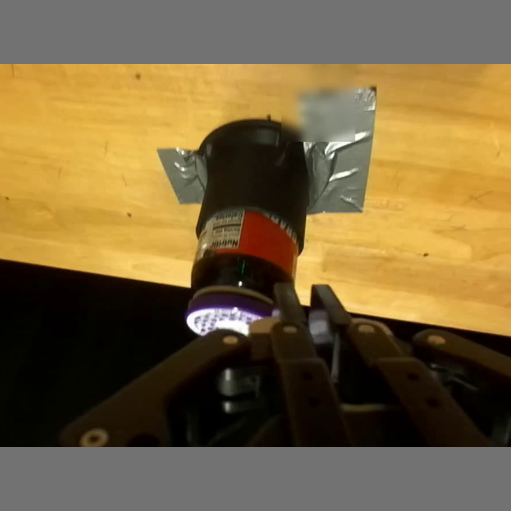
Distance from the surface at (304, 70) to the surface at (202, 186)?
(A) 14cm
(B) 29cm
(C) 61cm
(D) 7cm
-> (A)
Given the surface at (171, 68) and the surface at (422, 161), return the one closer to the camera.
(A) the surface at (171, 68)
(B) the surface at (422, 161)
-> (A)
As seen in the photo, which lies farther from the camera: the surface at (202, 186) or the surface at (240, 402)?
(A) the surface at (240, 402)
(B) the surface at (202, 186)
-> (B)
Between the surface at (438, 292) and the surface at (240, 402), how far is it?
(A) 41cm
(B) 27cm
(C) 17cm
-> (A)
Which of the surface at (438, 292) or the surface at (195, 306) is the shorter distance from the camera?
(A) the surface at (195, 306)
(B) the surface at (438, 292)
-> (A)
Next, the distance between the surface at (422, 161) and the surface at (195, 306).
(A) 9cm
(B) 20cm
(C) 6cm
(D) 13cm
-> (B)
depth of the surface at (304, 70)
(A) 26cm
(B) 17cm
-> (A)
